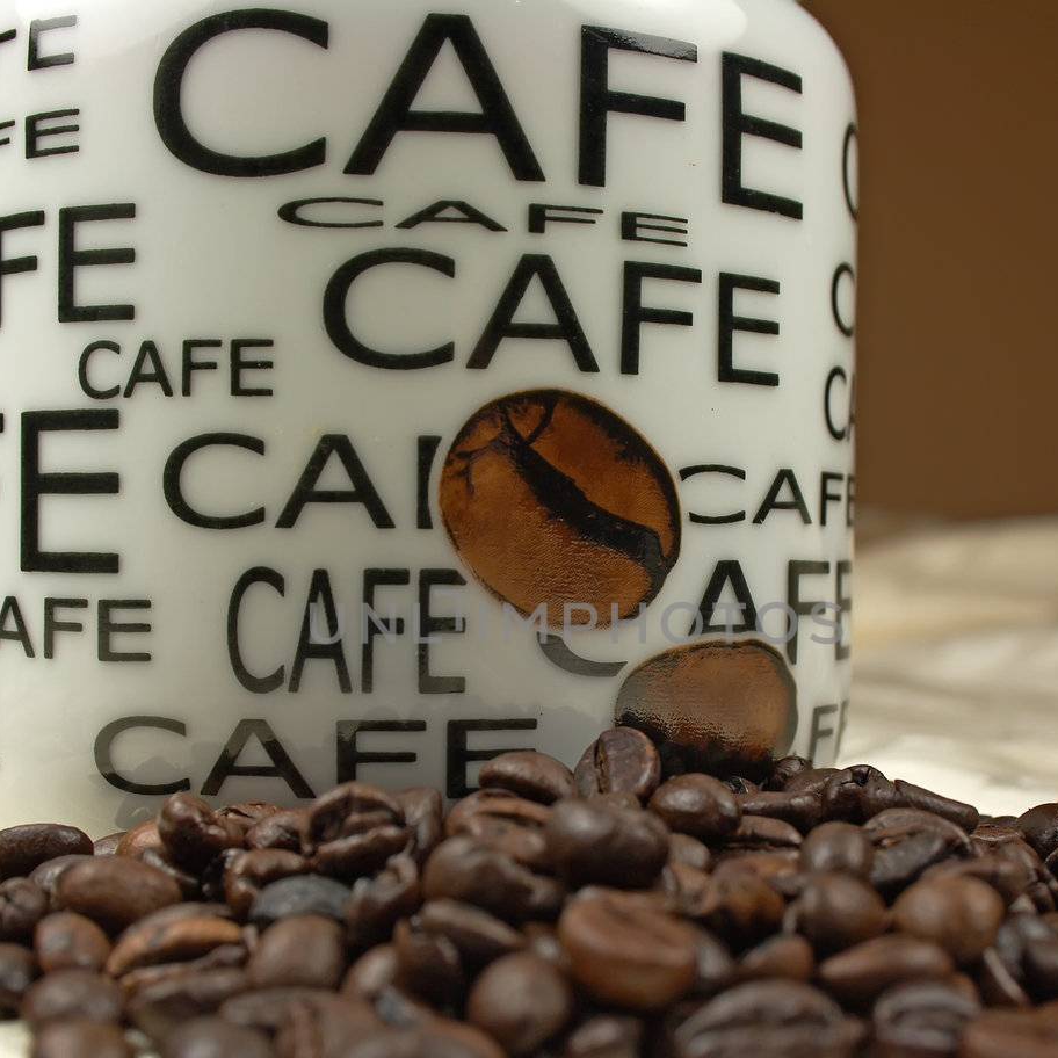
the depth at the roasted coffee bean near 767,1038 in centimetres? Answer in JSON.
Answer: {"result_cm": 15.5}
